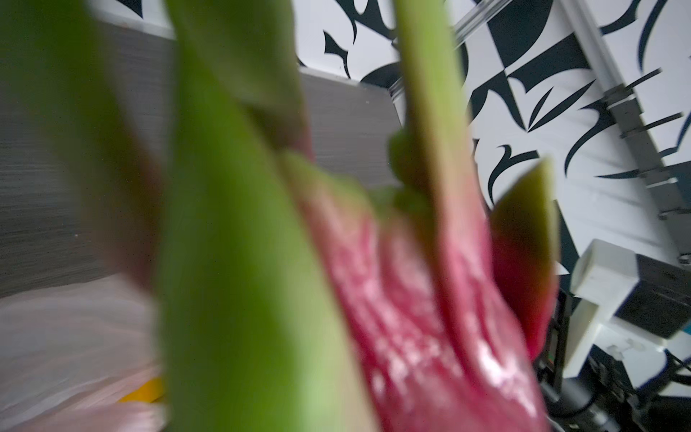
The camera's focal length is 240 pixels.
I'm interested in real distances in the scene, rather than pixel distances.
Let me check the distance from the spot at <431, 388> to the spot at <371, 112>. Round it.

71 cm

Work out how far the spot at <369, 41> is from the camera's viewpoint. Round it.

61 cm

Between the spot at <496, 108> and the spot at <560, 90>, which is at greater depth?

the spot at <496, 108>

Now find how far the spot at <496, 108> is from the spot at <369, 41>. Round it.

37 cm

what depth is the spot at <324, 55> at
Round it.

60 cm

